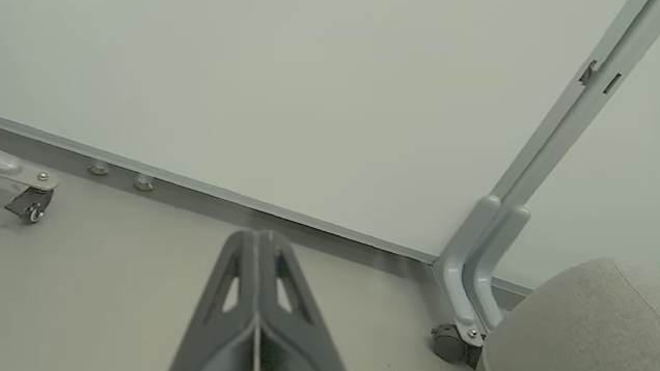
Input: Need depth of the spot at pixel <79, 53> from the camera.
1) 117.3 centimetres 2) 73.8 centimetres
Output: 2
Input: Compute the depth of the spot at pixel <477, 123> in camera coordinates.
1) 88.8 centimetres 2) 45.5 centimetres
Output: 1
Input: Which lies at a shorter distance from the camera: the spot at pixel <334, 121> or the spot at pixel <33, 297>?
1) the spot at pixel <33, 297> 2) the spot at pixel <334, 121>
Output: 1
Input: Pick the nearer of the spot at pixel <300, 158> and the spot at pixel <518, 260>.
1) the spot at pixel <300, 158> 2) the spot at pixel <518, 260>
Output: 1
